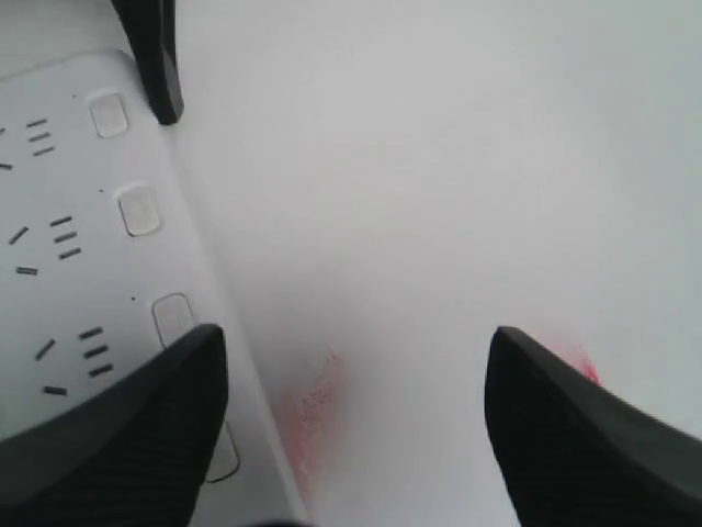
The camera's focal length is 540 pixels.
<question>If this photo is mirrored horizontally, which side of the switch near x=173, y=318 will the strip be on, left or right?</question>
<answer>right</answer>
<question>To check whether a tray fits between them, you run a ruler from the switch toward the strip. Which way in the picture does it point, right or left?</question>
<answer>left</answer>
